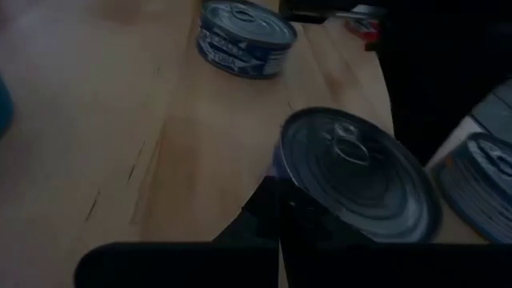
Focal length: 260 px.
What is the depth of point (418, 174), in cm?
13.4
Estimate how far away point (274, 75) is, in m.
0.233
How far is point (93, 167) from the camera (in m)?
0.120
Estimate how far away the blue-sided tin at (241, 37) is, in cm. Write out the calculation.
Real span ~ 7.4 cm
Opposite edges: (200, 20), (285, 56)
Span in the image = sqrt((285 - 200)**2 + (56 - 20)**2) = 92 px
Distance from the camera = focal length * real span / span in the image = 260 * 7.4 / 92 = 20.9 cm
